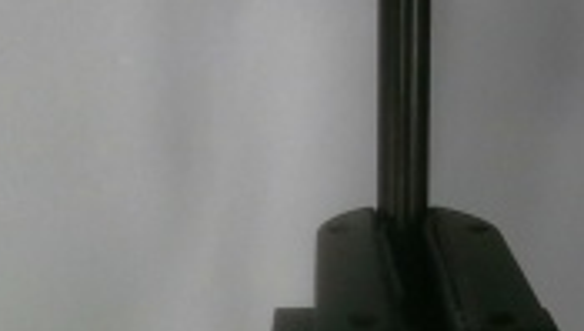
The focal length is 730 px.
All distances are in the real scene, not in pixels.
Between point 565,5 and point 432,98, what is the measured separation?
1.43 inches

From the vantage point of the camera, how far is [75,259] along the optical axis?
5.97 inches

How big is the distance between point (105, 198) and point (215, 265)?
1.05 inches

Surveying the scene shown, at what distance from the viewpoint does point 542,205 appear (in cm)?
15.6

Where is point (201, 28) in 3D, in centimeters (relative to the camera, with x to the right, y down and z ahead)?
(-1.8, -2.8, 15.5)

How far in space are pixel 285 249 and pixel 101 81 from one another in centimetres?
5.1

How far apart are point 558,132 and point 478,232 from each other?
6.6 centimetres

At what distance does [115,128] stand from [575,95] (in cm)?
9.9

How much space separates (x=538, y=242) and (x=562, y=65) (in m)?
0.039

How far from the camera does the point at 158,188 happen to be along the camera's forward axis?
0.153 m

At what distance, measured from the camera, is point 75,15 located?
0.507 ft

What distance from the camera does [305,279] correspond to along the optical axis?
153 millimetres

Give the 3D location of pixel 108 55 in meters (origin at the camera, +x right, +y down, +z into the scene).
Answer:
(-0.038, -0.022, 0.154)

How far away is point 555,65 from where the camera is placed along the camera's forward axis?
15.7cm

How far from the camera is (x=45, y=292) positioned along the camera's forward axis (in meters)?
0.151

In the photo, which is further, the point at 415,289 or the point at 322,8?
the point at 322,8

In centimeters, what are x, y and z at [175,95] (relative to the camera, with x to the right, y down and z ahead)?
(-2.4, -1.4, 15.4)

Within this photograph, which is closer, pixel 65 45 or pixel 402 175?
pixel 402 175

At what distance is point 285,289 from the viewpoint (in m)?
0.153

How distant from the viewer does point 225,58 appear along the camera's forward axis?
0.509 feet
